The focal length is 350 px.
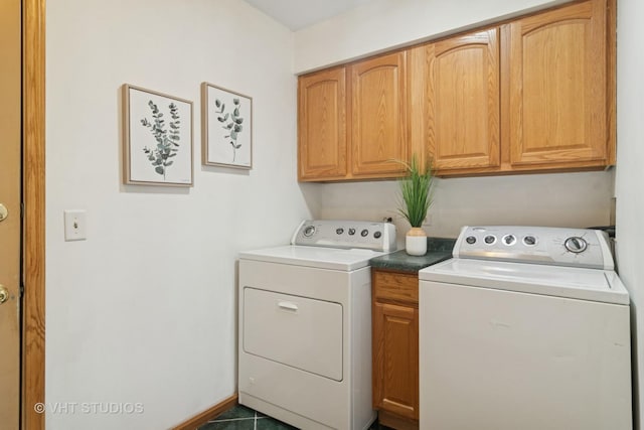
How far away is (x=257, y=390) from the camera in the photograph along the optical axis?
1986 millimetres

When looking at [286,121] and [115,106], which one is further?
[286,121]

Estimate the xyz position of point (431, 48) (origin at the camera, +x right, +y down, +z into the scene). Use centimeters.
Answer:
(62, -94, 201)

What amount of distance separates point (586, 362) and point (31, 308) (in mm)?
1976

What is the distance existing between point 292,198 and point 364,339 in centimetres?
113

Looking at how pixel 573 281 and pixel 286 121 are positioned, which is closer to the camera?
pixel 573 281

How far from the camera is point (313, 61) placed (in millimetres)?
2424

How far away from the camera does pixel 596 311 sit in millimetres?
1210

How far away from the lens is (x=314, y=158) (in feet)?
8.20

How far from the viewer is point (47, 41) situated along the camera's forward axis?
1334mm

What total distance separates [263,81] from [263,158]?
0.50 m

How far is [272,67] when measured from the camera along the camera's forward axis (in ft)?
7.68

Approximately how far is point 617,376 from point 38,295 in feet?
6.72

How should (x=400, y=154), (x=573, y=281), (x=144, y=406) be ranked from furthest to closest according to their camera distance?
(x=400, y=154) → (x=144, y=406) → (x=573, y=281)

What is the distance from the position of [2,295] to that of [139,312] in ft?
1.67

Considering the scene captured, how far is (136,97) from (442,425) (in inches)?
76.8

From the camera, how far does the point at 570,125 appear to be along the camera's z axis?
165cm

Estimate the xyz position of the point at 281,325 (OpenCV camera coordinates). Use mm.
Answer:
(-218, 593, 1898)

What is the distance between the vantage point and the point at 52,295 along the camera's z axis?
53.4 inches

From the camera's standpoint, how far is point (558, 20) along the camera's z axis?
5.49ft

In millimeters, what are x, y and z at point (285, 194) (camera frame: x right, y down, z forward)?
(-255, -140, 2463)

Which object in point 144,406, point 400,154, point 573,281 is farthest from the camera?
point 400,154
